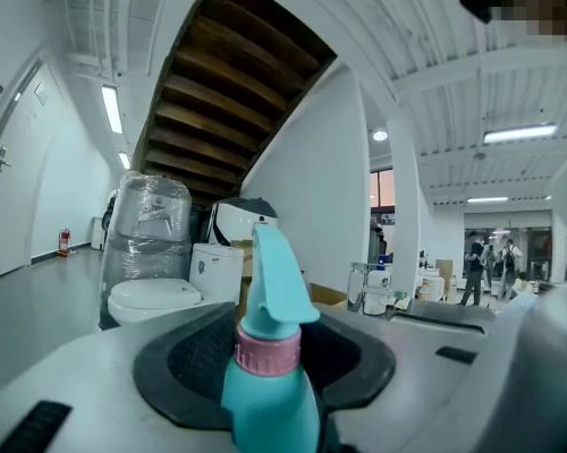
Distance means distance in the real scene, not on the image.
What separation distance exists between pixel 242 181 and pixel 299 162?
0.97 meters

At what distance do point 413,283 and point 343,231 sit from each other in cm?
100.9

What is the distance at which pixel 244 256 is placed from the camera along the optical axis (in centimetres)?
99.6

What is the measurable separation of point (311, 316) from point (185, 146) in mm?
1997

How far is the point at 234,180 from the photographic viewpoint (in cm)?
216.4

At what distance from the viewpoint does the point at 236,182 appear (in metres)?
2.19

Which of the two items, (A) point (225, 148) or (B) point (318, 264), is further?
(A) point (225, 148)

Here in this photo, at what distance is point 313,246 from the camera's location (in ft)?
4.40

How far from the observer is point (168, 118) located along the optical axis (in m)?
1.22

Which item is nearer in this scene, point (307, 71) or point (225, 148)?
point (307, 71)

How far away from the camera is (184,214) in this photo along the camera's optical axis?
1.08m

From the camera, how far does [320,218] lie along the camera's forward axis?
4.399 ft

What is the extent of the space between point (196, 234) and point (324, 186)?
1374 millimetres

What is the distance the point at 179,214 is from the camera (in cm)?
103.7

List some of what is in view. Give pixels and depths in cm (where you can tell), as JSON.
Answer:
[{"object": "teal spray bottle", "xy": [273, 410]}, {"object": "wrapped toilet", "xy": [150, 263], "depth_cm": 86.7}]

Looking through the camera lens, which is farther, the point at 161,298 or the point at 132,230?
the point at 132,230

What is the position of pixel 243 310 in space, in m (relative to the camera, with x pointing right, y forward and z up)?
(-0.225, 0.922, -0.495)

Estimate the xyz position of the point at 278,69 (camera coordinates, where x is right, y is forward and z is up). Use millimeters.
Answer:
(-7, 1211, 1407)
